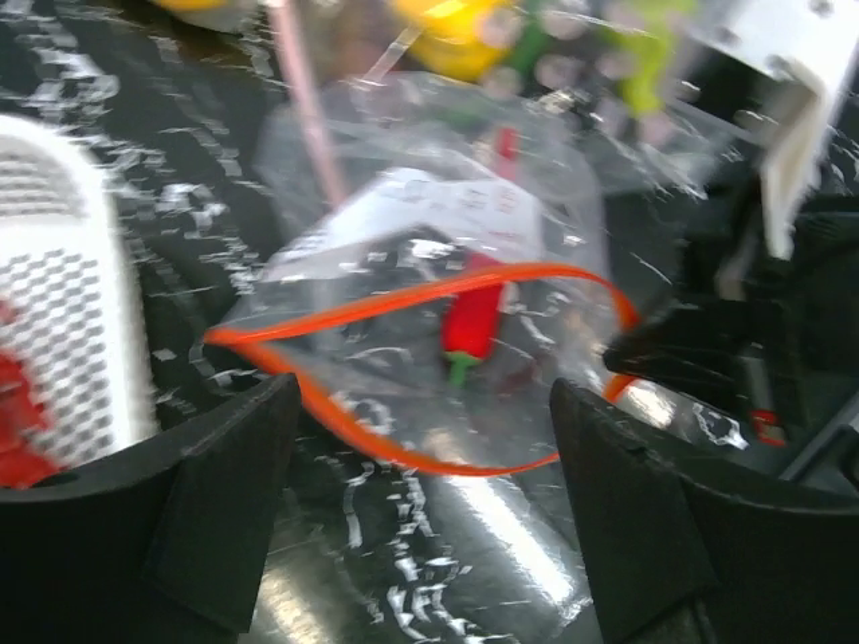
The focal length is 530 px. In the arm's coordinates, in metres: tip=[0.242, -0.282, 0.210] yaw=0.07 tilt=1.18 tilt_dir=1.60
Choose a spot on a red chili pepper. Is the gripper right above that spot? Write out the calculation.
Red chili pepper: pixel (474, 324)
Going straight down, the gripper lands at: (396, 451)
Error right in the picture: about 0.044 m
Error up in the picture: about 0.076 m
Picture right, in the arm's axes = (cos(yaw), sin(yaw)) = (cos(0.07), sin(0.07)) = (0.998, 0.070)
Picture up, in the arm's axes = (-sin(yaw), cos(yaw)) = (-0.070, 0.998)
Move = error right * picture right + error up * picture up = 0.044 * (0.998, 0.070) + 0.076 * (-0.070, 0.998) = (0.039, 0.079) m
New position = tip + move = (0.242, -0.282) + (0.039, 0.079) = (0.281, -0.203) m
Length of the move = sqrt(0.039^2 + 0.079^2) = 0.088 m
Lined up (within 0.02 m)? 0.088 >= 0.02, so no
